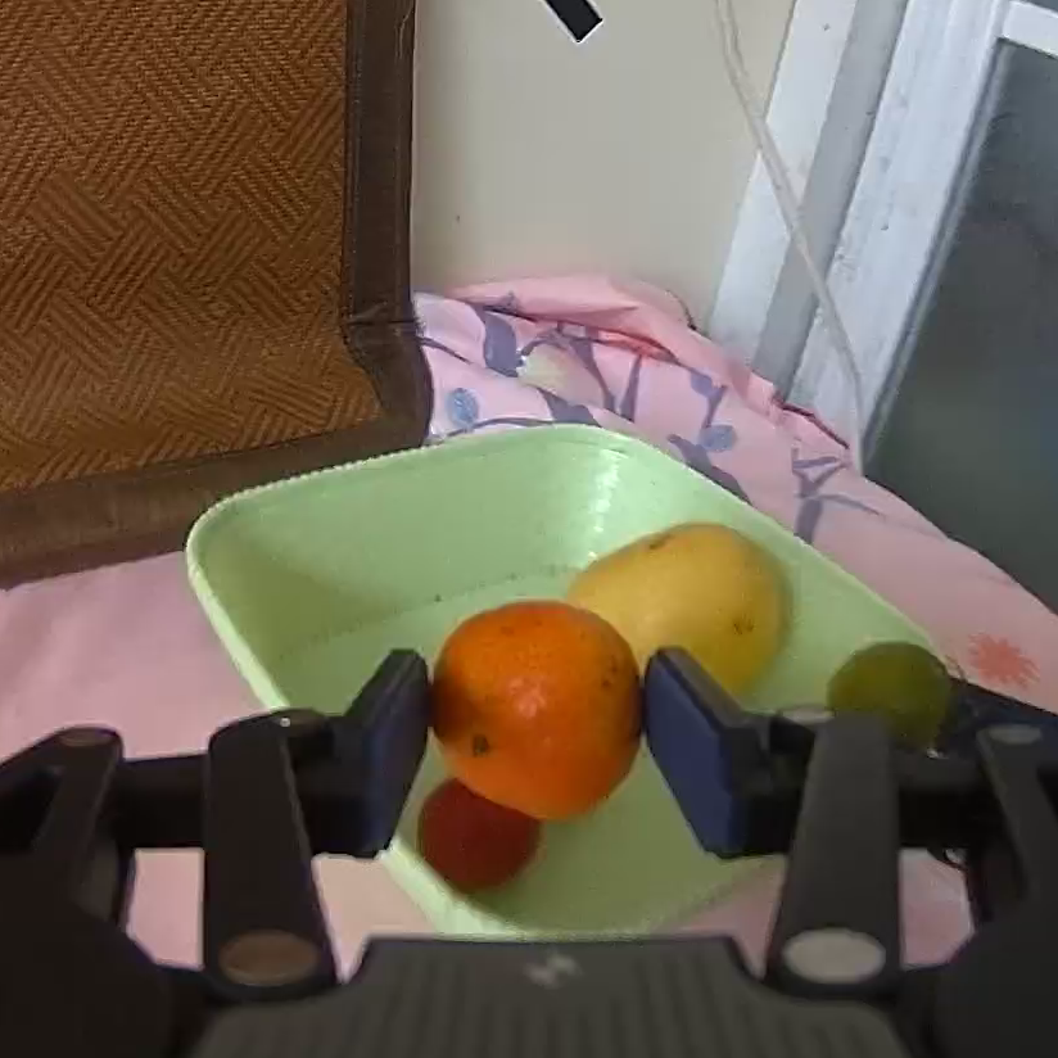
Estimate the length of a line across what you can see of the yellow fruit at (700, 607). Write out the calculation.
True size: about 5.1 cm
Endpoints: (632, 543), (764, 667)
Size in pixels = sqrt((764 - 632)^2 + (667 - 543)^2) = 181 px
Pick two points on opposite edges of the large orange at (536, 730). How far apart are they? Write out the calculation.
True size: about 3.5 cm
Endpoints: (536, 601), (536, 817)
Size in pixels = 817 - 601 = 216 px
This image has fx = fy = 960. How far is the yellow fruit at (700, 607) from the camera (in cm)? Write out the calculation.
Depth = focal length * true size / size in pixels = 960 * 5.1 / 181 = 27.0 cm
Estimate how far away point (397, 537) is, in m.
0.304
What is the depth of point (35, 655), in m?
0.261
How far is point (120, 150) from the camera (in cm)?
32.0
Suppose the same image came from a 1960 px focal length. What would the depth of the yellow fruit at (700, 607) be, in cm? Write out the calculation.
Depth = focal length * true size / size in pixels = 1960 * 5.1 / 181 = 55.2 cm
